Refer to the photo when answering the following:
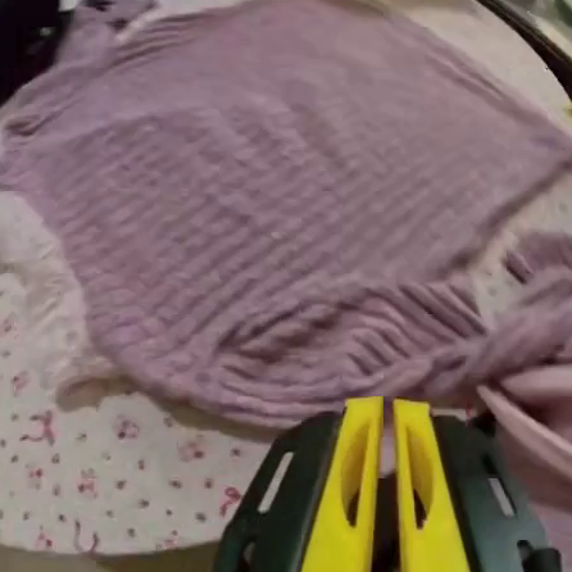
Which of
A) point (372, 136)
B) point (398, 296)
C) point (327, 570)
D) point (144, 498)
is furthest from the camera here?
point (372, 136)

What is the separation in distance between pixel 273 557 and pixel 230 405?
187 millimetres

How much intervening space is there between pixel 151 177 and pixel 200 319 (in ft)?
0.461

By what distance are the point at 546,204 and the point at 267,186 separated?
32.3cm

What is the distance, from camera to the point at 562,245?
32.2cm

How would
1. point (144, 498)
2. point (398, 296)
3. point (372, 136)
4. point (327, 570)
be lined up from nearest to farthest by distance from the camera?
1. point (327, 570)
2. point (144, 498)
3. point (398, 296)
4. point (372, 136)

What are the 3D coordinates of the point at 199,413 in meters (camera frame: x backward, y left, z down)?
(-0.245, 0.064, 0.085)

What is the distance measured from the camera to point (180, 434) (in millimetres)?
238

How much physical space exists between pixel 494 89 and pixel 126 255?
53.4 centimetres

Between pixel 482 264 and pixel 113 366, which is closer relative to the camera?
pixel 113 366

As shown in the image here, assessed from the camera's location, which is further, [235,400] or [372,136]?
[372,136]

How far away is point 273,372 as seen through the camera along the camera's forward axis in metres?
0.261

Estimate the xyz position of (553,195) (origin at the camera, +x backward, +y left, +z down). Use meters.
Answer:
(-0.379, -0.318, -0.139)

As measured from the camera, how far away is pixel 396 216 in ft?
1.072

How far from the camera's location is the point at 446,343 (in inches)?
10.69

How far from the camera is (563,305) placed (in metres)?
0.236

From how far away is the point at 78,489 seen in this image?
218mm

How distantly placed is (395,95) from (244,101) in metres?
0.174

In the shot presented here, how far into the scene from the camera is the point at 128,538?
0.670 feet

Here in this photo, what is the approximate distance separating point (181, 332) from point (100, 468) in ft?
0.372

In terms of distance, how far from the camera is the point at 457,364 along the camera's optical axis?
0.241 m

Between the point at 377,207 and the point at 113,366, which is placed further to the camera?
the point at 377,207

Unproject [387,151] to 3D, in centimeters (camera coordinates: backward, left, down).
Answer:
(-36.0, -9.5, -14.1)
